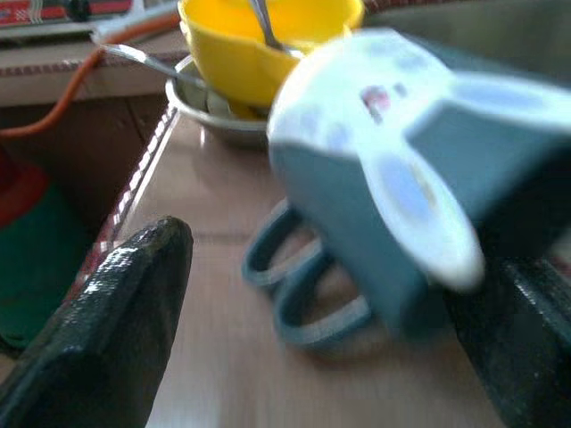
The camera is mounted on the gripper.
- What's the camera's distance to the spot at pixel column 382, row 253? Use a full sentence.
- The z-distance from the camera to the spot at pixel column 382, row 253 is 86 millimeters.
- How far would I have to move to get from the spot at pixel column 482, row 375 to the spot at pixel column 382, row 253 in a straight line? Use a full sentence.
- The vector from the spot at pixel column 482, row 375 to the spot at pixel column 382, row 253 has a length of 33 millimeters.
- For the log: distance between the spot at pixel column 212, row 165 and the spot at pixel column 151, row 204? Use a full sentence.
- The direct distance between the spot at pixel column 212, row 165 and the spot at pixel column 151, row 204 works out to 41 millimeters.
- Guess how far the spot at pixel column 219, row 285 is from the lens. Use a full sentence.
- Seen from the camera, the spot at pixel column 219, row 285 lies at a depth of 143 millimeters.
- camera to the spot at pixel column 151, row 204 distance pls
Use a full sentence.
- Along the camera's viewing axis, the spot at pixel column 151, row 204 is 186 millimeters out.
- Can you measure the spot at pixel column 371, row 207 to the spot at pixel column 219, row 285? Use a full sentence.
- The distance of the spot at pixel column 371, row 207 from the spot at pixel column 219, row 285 is about 78 millimeters.
